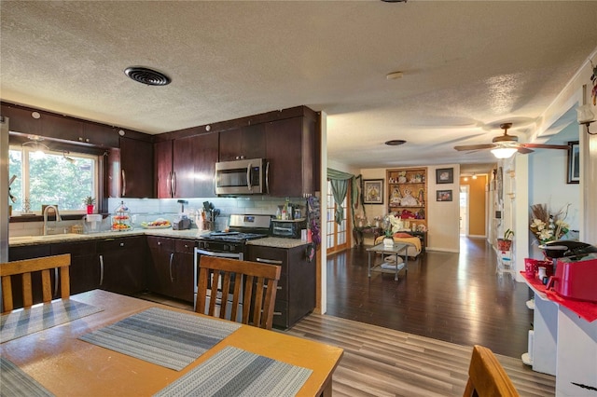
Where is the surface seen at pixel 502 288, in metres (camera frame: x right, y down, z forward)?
(3.07, 1.36, 4.09)

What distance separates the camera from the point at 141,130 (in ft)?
12.9

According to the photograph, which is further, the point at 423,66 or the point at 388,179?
the point at 388,179

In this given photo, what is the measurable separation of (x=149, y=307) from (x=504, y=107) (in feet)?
12.1

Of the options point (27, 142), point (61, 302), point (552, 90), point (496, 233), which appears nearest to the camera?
point (61, 302)

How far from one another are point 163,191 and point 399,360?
12.2 ft

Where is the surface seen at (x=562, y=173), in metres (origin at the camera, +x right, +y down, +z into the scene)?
(4.10, -0.39, 4.23)

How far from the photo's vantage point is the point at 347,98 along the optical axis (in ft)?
8.86

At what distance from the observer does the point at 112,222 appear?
386cm

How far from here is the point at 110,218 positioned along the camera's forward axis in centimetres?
387

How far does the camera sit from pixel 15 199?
2.85 metres

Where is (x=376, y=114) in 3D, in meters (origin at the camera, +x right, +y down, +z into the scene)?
(0.91, -0.99, 3.17)

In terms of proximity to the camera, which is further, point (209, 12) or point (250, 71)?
point (250, 71)

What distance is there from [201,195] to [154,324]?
2769 mm

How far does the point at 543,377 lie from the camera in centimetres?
202

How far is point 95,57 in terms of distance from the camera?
1889mm

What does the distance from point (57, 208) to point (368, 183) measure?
7.14m

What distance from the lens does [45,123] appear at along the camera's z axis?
2.98m

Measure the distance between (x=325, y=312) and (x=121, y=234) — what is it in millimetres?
2722

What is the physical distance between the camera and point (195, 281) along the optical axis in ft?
10.6

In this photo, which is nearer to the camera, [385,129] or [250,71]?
[250,71]

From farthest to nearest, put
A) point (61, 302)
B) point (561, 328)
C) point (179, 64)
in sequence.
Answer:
point (179, 64) > point (561, 328) > point (61, 302)

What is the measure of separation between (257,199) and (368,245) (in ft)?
17.6
